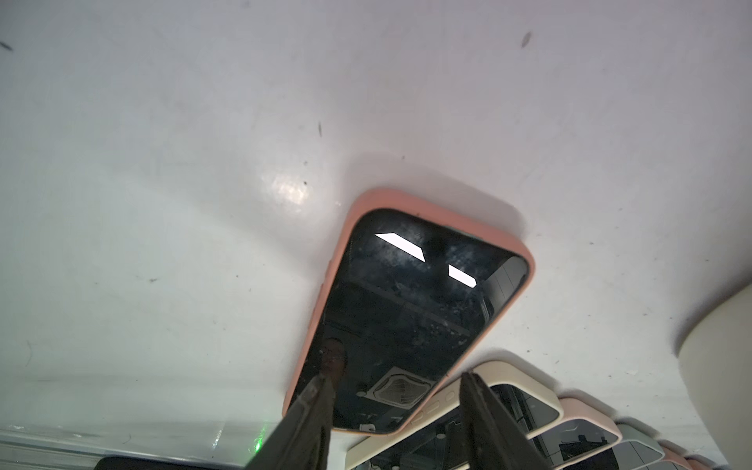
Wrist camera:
Operator: Say whether the phone at (427,275) is less than 8 cm from the pincer tips.
[A] No [B] Yes
Robot: [B]
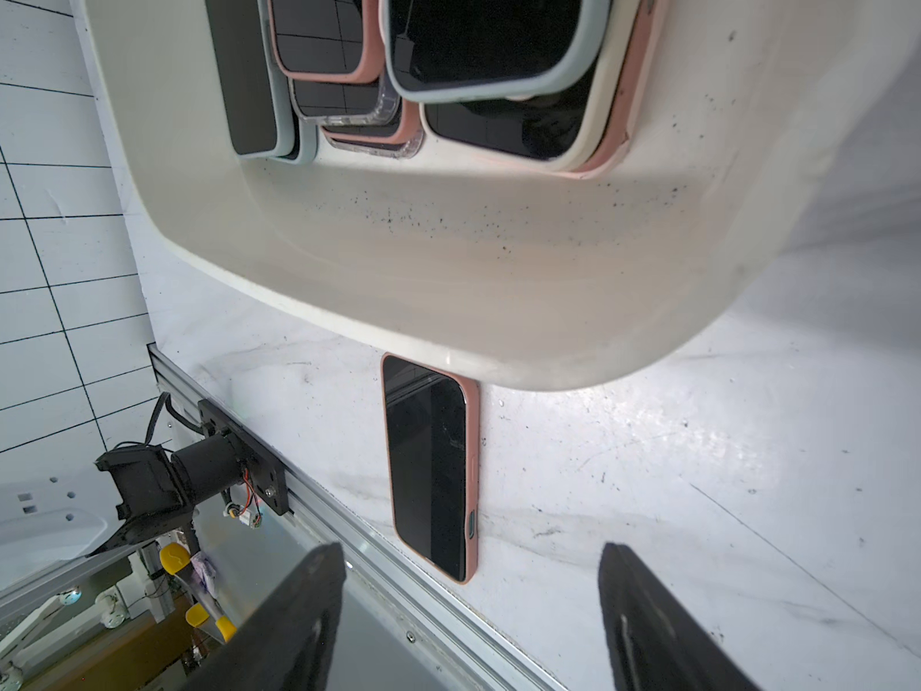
Operator: Say whether the top pink-cased phone at (372,59) is less than 11 cm from the pincer tips.
[A] No [B] Yes
Robot: [A]
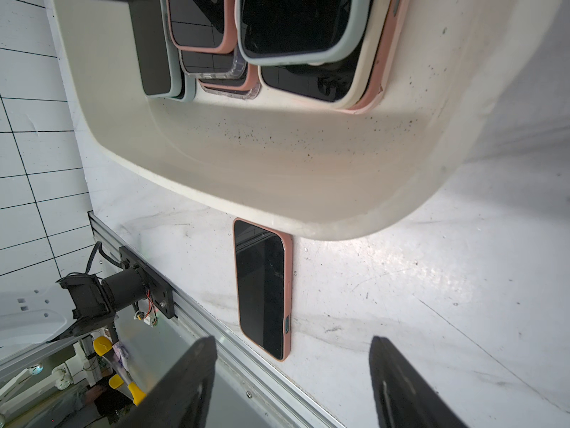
Operator: Say whether the top pink-cased phone at (229,40) is less than 8 cm from the pincer tips.
[A] No [B] Yes
Robot: [A]
